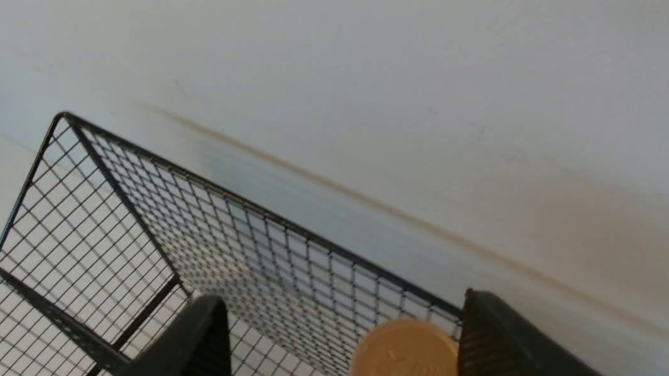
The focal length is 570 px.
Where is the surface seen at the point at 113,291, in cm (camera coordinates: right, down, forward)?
(-21.3, 10.0, 55.1)

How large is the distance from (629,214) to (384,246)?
0.528ft

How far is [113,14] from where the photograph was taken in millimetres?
325

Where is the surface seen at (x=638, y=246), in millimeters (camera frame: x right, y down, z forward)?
(122, 24, 234)

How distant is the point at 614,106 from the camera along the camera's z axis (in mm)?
190

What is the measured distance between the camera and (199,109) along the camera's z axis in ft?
1.173

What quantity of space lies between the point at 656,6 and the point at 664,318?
0.158m

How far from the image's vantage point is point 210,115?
0.355 metres

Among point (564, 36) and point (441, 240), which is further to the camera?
point (441, 240)

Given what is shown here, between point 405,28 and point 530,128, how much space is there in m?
0.060

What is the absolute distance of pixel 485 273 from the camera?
31.6cm

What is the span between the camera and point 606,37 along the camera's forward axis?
0.569ft

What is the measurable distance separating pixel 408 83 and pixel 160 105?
21.1 centimetres

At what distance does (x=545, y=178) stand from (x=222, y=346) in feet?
0.545

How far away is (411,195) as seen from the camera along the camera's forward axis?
0.298m

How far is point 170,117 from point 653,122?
0.971 feet

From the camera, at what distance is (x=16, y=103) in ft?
1.890

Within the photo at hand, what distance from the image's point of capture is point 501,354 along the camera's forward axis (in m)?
0.095

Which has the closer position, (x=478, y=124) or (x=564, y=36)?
(x=564, y=36)

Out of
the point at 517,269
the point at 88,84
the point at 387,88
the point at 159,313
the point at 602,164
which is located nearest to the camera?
the point at 602,164

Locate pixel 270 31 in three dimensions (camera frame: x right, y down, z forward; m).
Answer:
(-0.029, -0.071, 0.258)

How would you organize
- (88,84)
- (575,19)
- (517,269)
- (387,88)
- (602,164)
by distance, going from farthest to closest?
(88,84), (517,269), (387,88), (602,164), (575,19)

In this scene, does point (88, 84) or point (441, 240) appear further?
point (88, 84)
